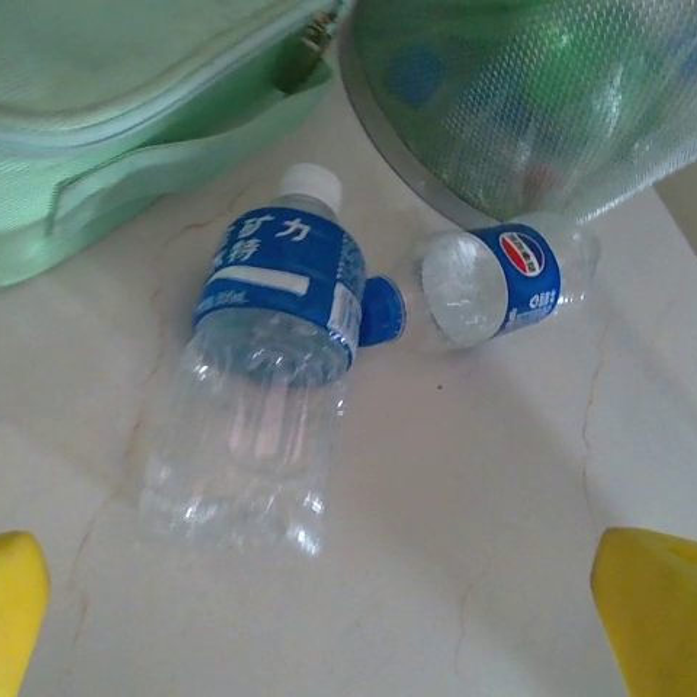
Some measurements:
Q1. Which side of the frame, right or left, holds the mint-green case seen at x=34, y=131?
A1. Left.

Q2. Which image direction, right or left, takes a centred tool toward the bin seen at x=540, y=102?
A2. Right.

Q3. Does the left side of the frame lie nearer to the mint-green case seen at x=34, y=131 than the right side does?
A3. Yes.

